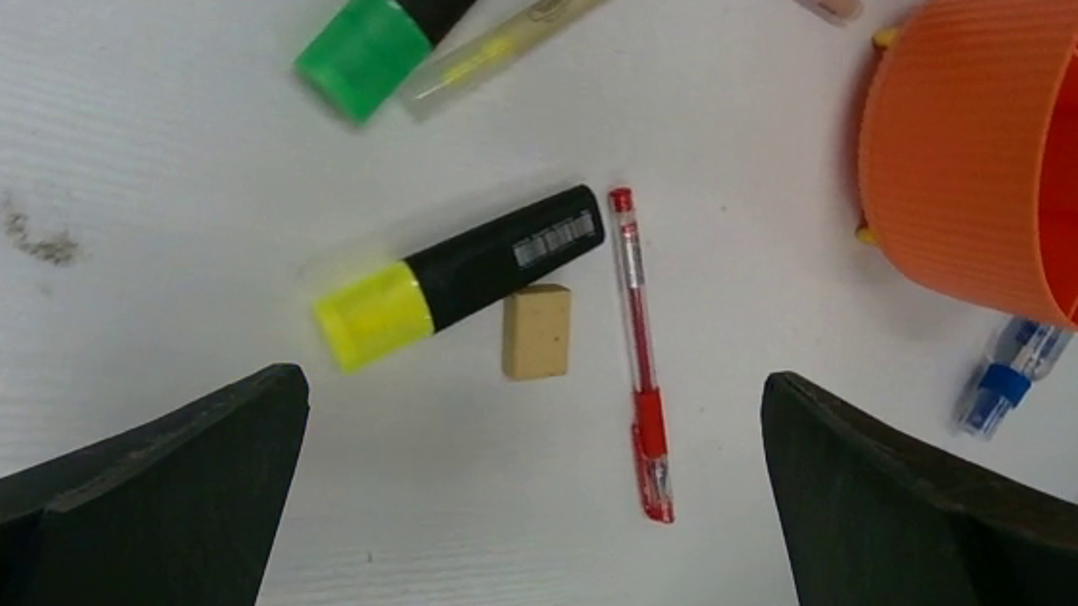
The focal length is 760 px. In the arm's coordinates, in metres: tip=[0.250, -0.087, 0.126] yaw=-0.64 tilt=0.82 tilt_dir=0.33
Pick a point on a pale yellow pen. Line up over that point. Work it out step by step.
Pale yellow pen: at (473, 62)
Where the gripper would land: (374, 286)
Error right in the picture ≈ 0.038 m
Error up in the picture ≈ 0.068 m
Picture right, in the arm's axes = (cos(yaw), sin(yaw)) = (cos(-0.64), sin(-0.64)) = (0.802, -0.597)
Picture up, in the arm's axes = (-sin(yaw), cos(yaw)) = (0.597, 0.802)
Move = error right · picture right + error up · picture up = 0.038 · (0.802, -0.597) + 0.068 · (0.597, 0.802) = (0.071, 0.032) m
New position = tip + move = (0.250, -0.087) + (0.071, 0.032) = (0.321, -0.055) m
Distance to move = √(0.071² + 0.032²) = 0.078 m
Already lined up (within 0.02 m)? 0.078 ≥ 0.02, so no
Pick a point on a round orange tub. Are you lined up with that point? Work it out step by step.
Round orange tub: at (1021, 128)
Where the gripper would land: (374, 286)
Error right in the picture ≈ 0.201 m
Error up in the picture ≈ 0.048 m
Picture right, in the arm's axes = (cos(yaw), sin(yaw)) = (cos(-0.64), sin(-0.64)) = (0.802, -0.597)
Picture up, in the arm's axes = (-sin(yaw), cos(yaw)) = (0.597, 0.802)
Move = error right · picture right + error up · picture up = 0.201 · (0.802, -0.597) + 0.048 · (0.597, 0.802) = (0.190, -0.082) m
New position = tip + move = (0.250, -0.087) + (0.190, -0.082) = (0.440, -0.169) m
Distance to move = √(0.190² + (-0.082)²) = 0.207 m
Lined up (within 0.02 m)? 0.207 ≥ 0.02, so no
